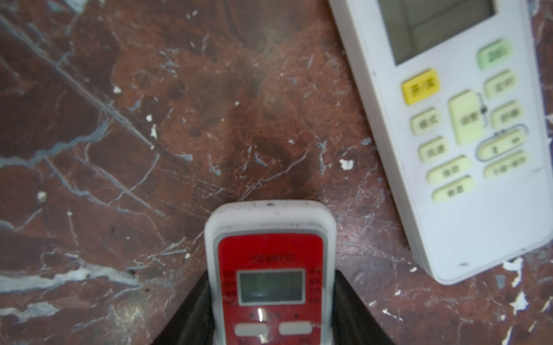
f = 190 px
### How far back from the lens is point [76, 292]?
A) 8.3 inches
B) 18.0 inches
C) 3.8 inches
C) 3.8 inches

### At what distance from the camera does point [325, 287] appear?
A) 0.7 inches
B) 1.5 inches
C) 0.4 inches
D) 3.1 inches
D) 3.1 inches

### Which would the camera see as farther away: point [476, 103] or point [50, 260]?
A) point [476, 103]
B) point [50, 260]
B) point [50, 260]

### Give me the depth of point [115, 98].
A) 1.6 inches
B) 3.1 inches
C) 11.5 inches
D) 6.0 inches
B) 3.1 inches

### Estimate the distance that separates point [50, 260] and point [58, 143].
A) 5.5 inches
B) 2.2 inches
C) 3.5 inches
B) 2.2 inches

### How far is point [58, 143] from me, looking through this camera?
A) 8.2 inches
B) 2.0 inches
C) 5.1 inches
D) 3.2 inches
D) 3.2 inches

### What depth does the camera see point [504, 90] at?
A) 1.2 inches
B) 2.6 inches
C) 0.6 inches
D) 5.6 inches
B) 2.6 inches

